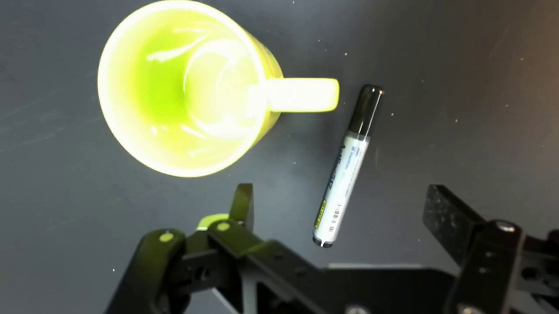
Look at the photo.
**Question:** Determine whether the black marker at pixel (347, 167) is positioned at a distance of less than 4 inches from the camera. Return a boolean.
**Answer:** false

**Question:** How much further away from here is pixel (114, 238) than pixel (383, 87) in inches? Number only.
**Answer:** 2.2

**Question:** Estimate depth: pixel (344, 279). I need it in inches. Number only.
**Answer:** 3.3

**Question:** depth from camera for pixel (233, 183)
I need it in inches. Number only.
**Answer:** 10.6

**Question:** Any idea how far pixel (344, 279) is from pixel (114, 238) in inches? Number only.
**Answer:** 10.7

**Question:** Range to pixel (44, 74) in inches? Number only.
**Answer:** 10.4

**Question:** Which object lies further away from the lens, pixel (286, 17) or pixel (10, 113)?
**Answer:** pixel (10, 113)

